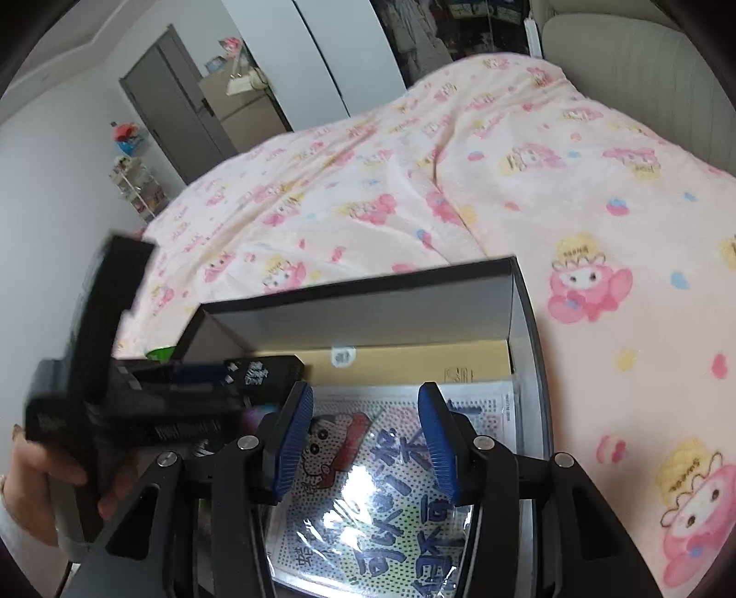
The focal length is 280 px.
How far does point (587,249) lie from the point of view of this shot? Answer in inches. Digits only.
7.9
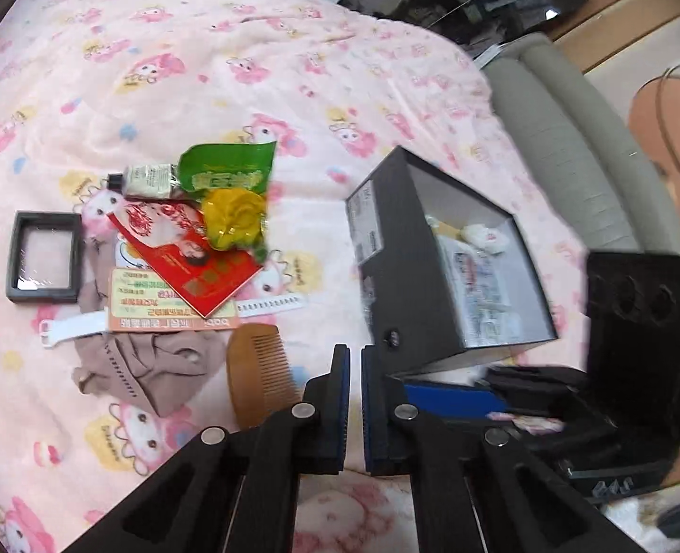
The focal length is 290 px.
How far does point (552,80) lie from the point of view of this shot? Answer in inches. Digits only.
32.4
